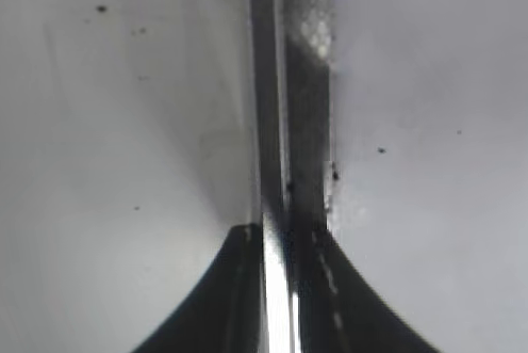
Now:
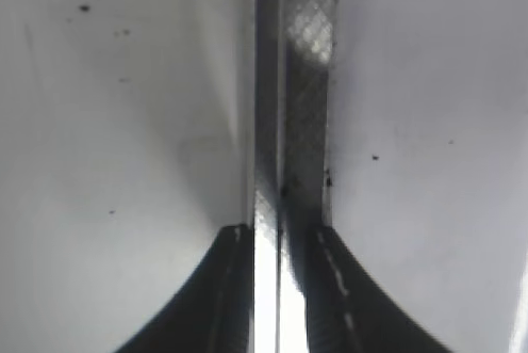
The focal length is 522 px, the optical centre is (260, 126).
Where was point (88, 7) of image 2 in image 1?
[105, 8]
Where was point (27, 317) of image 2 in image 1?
[57, 315]
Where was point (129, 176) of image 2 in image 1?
[150, 174]
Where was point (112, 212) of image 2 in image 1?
[134, 211]
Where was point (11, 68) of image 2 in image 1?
[31, 71]
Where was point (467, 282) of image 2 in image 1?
[503, 277]
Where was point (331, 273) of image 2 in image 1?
on the gripper
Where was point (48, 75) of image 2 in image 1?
[67, 76]
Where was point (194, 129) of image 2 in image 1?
[212, 126]
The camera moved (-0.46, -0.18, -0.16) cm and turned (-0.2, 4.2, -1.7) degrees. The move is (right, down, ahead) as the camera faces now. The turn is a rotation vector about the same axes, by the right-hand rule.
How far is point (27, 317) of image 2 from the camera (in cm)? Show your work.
Same point in image 1: (57, 315)
Lens distortion: small
Without the rotation = (57, 315) rotated by (0.2, -4.2, 1.7) degrees = (6, 312)
Shift in x = 6 - 27 = -21 px
Pixels from centre = 6 - 260 = -254 px
Depth = (focal length * move right - pixels from centre * move ahead) / shift = (522 * (-0.46) - (-254) * (-0.16)) / (-21) = (-240.12 - 40.64) / (-21) = -280.76 / (-21) = 13.4 cm
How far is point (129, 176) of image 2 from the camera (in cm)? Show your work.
Same point in image 1: (150, 174)
Lens distortion: small
Without the rotation = (150, 174) rotated by (0.2, -4.2, 1.7) degrees = (108, 169)
Shift in x = 108 - 129 = -21 px
Pixels from centre = 108 - 260 = -152 px
Depth = (focal length * move right - pixels from centre * move ahead) / shift = (522 * (-0.46) - (-152) * (-0.16)) / (-21) = (-240.12 - 24.32) / (-21) = -264.44 / (-21) = 12.6 cm
